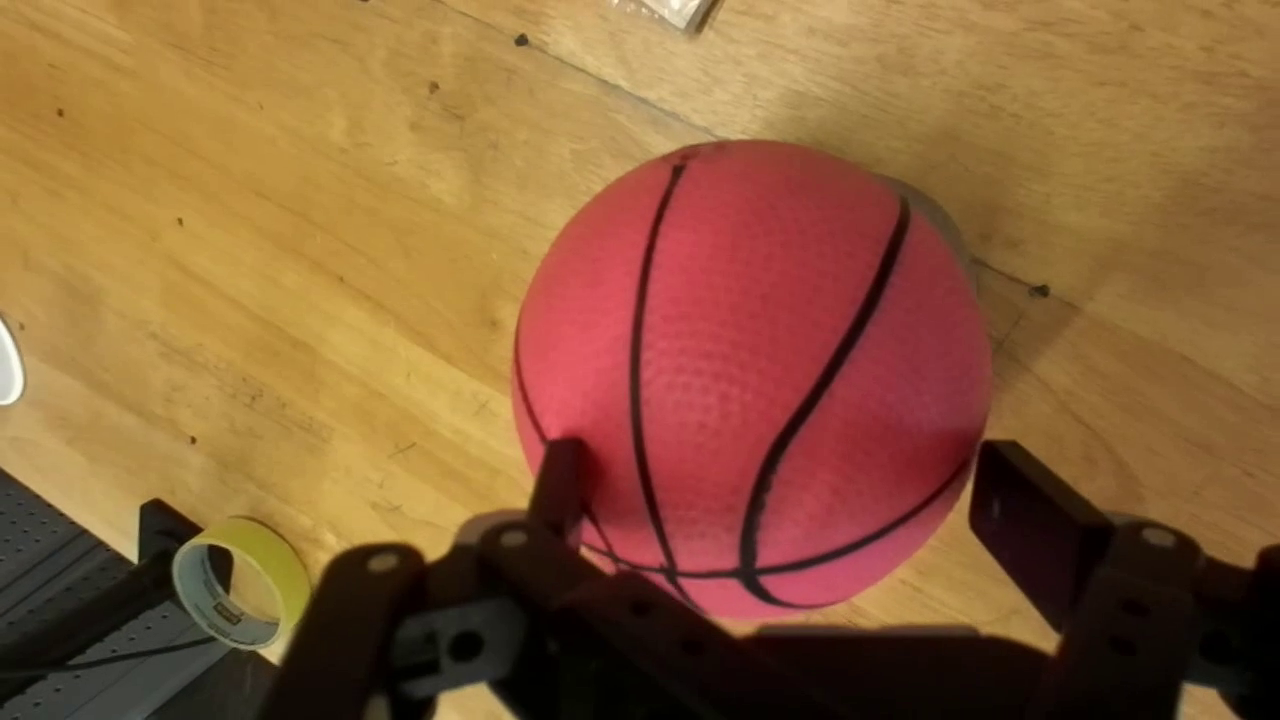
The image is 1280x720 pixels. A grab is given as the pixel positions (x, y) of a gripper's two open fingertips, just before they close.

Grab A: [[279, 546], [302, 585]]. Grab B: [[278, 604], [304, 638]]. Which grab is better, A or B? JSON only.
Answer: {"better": "B", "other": "too_narrow"}

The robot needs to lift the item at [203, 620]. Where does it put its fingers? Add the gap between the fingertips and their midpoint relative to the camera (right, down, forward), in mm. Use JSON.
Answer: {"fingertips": [[205, 522], [310, 608]], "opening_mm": 90, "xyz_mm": [-245, 127, 466]}

